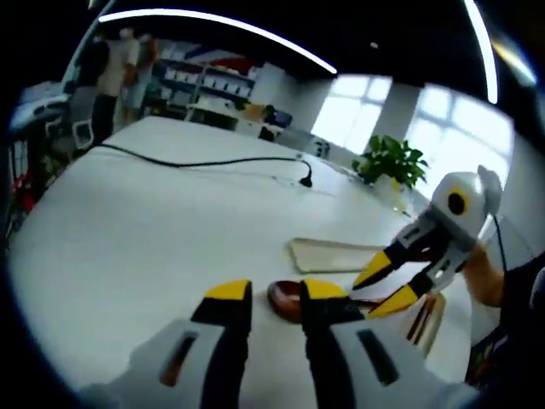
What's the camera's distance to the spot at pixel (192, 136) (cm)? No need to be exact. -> 50 cm.
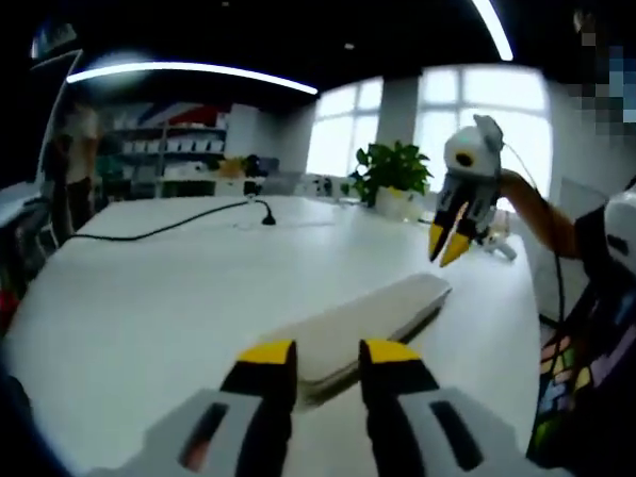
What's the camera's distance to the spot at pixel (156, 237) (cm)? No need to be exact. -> 36 cm.
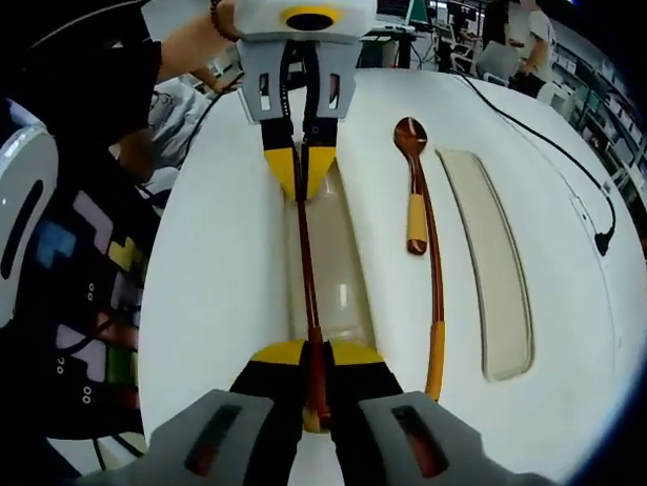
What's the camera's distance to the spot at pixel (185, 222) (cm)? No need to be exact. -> 20 cm.
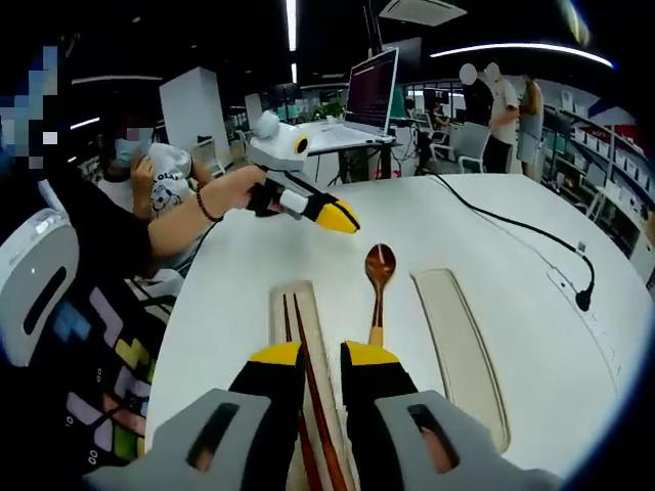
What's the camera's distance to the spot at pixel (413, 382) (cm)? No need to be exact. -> 15 cm.
